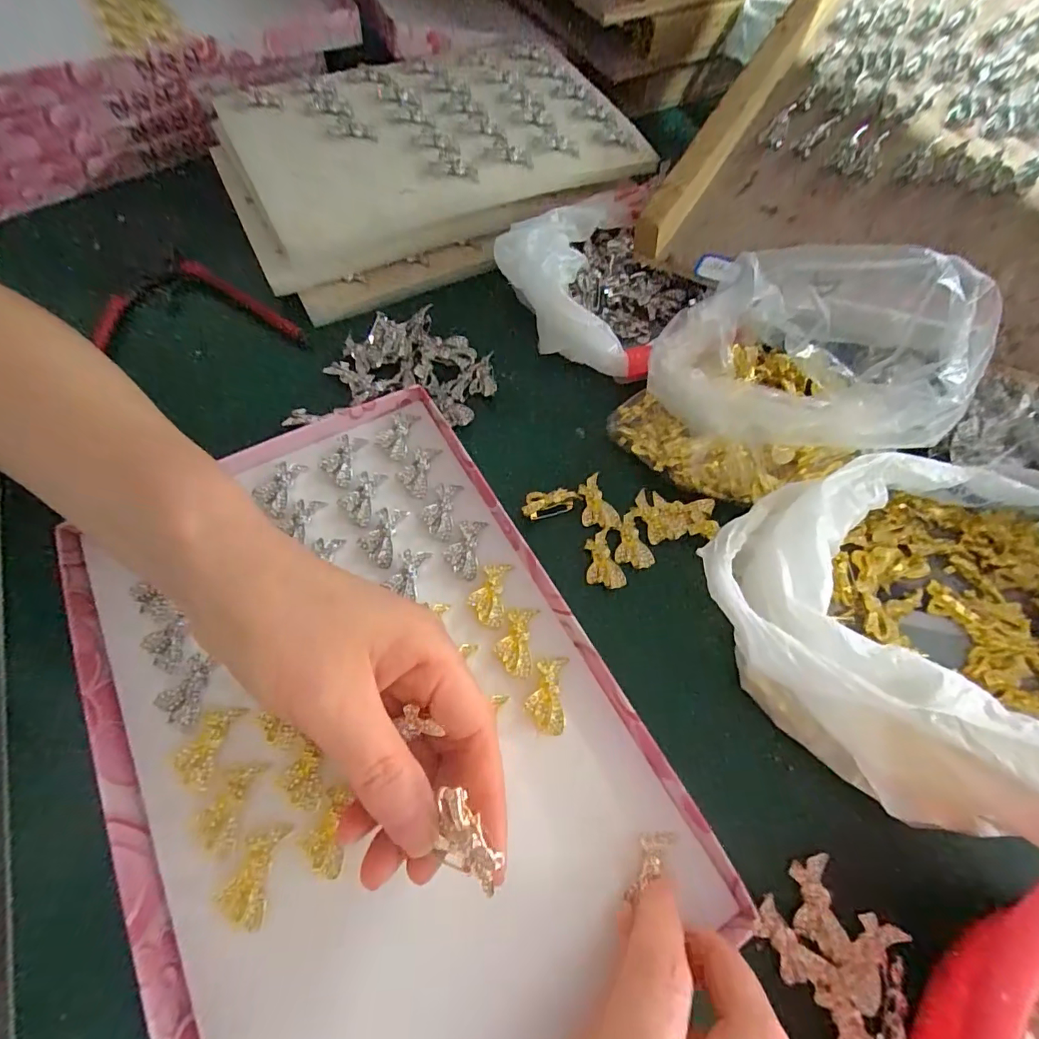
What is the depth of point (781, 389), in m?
0.197
